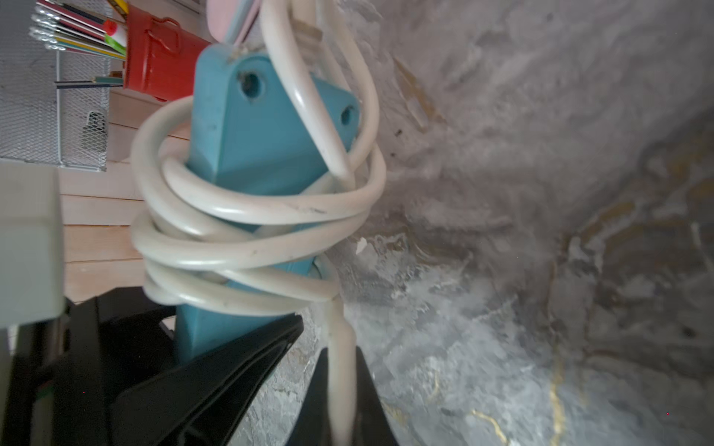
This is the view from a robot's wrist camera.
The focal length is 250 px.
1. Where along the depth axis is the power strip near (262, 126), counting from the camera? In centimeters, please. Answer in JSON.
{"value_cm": 7.1}
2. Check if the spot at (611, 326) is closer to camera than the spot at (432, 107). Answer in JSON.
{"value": true}
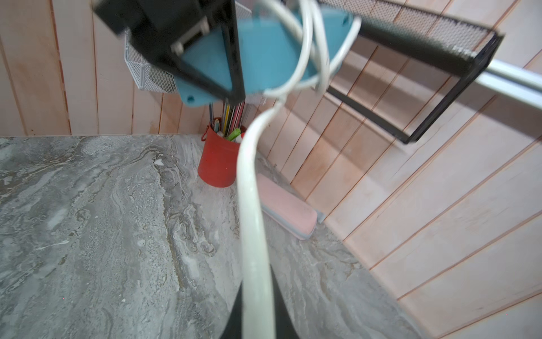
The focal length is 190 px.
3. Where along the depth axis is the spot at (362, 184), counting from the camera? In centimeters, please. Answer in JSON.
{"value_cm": 44.7}
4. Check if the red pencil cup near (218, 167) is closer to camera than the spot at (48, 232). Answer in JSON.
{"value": false}
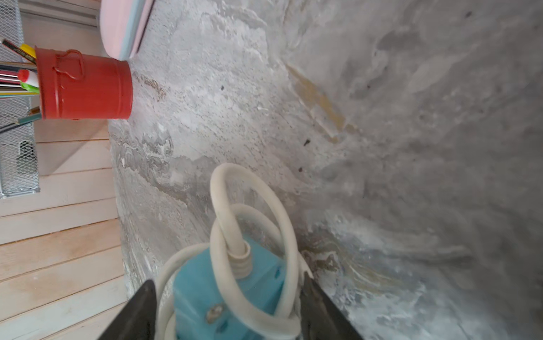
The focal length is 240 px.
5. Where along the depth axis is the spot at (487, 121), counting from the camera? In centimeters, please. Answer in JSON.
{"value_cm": 9.4}
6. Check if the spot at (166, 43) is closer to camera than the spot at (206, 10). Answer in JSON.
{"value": false}
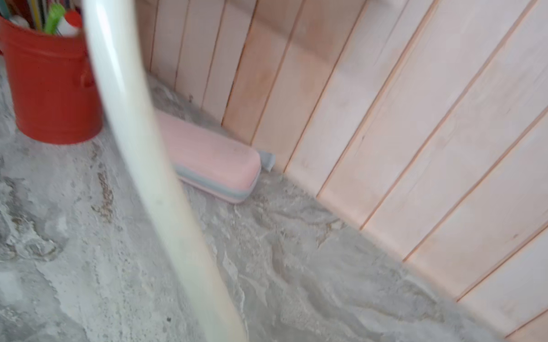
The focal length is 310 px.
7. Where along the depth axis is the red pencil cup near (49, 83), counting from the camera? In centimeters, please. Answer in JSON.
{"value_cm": 30.0}
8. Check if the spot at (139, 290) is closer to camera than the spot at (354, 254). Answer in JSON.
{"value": true}
